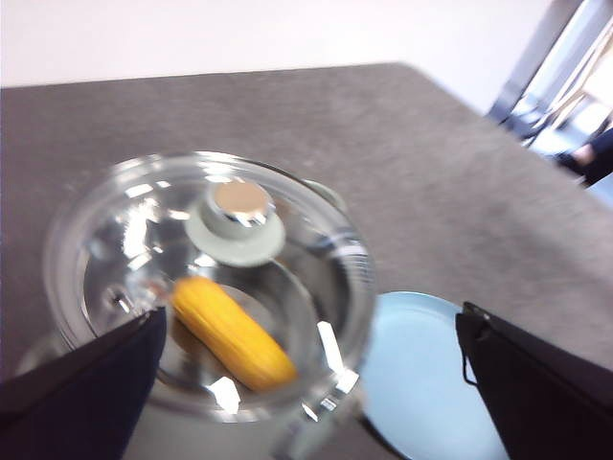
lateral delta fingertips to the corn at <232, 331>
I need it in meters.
Approximately 0.066 meters to the left.
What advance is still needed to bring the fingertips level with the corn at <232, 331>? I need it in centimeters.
That'd be 18.7 centimeters.
